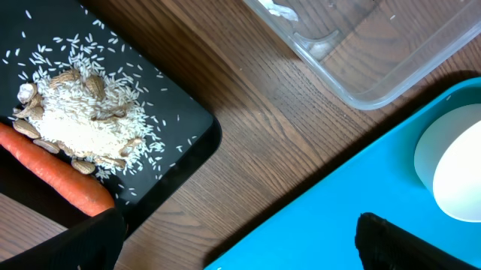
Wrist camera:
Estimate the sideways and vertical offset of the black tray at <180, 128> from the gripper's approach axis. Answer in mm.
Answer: Left by 60 mm, down by 28 mm
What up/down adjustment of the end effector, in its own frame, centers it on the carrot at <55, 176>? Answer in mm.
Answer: Down by 67 mm
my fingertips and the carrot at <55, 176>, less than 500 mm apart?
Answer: Yes
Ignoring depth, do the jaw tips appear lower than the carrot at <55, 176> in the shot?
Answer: Yes
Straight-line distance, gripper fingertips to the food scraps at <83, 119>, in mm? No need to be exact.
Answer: ~188 mm
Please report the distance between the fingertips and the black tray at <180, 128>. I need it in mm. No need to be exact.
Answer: ~163 mm
